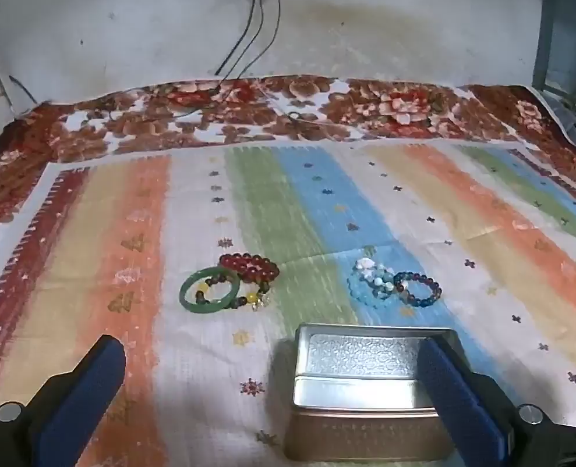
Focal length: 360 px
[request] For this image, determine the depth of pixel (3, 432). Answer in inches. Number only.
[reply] 2.0
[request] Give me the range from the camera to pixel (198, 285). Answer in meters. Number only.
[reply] 0.424
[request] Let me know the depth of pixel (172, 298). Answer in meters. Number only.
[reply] 0.400
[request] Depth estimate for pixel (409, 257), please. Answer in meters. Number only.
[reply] 0.485
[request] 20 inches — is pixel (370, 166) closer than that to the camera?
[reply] No.
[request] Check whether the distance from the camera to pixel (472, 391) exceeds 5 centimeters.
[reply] Yes.
